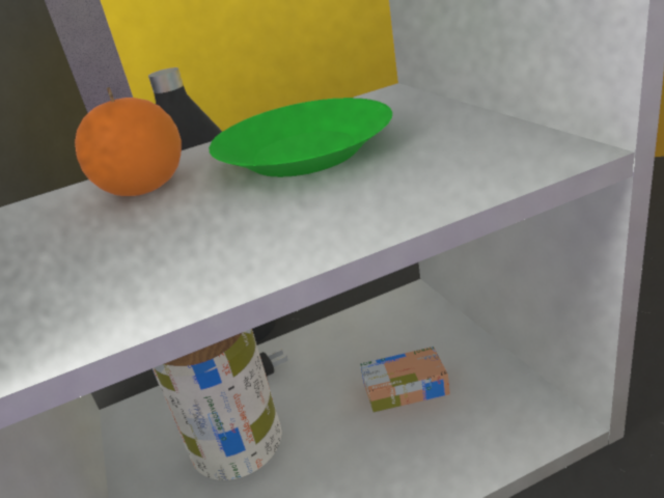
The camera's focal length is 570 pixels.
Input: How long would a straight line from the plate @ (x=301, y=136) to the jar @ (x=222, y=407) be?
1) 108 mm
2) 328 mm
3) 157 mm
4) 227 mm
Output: 4) 227 mm
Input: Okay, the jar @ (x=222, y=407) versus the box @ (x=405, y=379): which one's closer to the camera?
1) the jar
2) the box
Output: 1) the jar
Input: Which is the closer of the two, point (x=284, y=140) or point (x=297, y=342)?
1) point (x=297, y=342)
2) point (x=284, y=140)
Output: 2) point (x=284, y=140)
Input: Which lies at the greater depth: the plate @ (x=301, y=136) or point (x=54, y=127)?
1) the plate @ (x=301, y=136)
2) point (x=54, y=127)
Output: 2) point (x=54, y=127)
